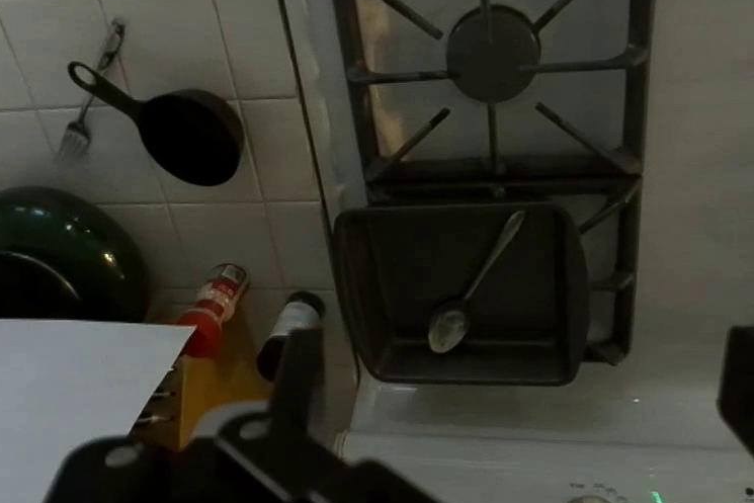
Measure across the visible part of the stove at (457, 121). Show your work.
Real size ≈ 26.8 cm
Edges: (352, 115), (644, 133)
Apparent size = √((644 − 352)² + (133 − 115)²) = 293 px
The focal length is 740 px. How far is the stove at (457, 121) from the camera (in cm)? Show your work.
Depth = focal length × real size ÷ apparent size = 740 × 26.8 ÷ 293 = 67.7 cm
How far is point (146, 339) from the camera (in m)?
0.637
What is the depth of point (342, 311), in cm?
78.9
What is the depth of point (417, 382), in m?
0.811
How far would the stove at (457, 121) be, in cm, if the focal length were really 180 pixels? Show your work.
Depth = focal length × real size ÷ apparent size = 180 × 26.8 ÷ 293 = 16.5 cm
